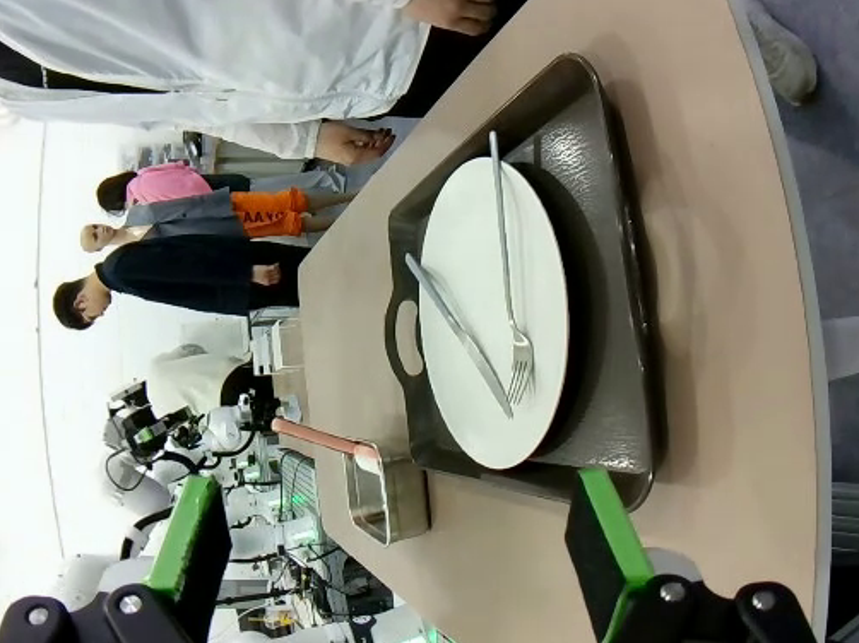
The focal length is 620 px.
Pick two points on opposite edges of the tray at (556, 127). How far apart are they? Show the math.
True size ≈ 29.8 cm
Edge pixels: (494, 115), (537, 494)
Apparent size = √((537 - 494)² + (494 - 115)²) = 381 px
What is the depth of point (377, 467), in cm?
73.9
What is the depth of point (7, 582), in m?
3.920
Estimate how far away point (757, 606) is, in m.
0.092
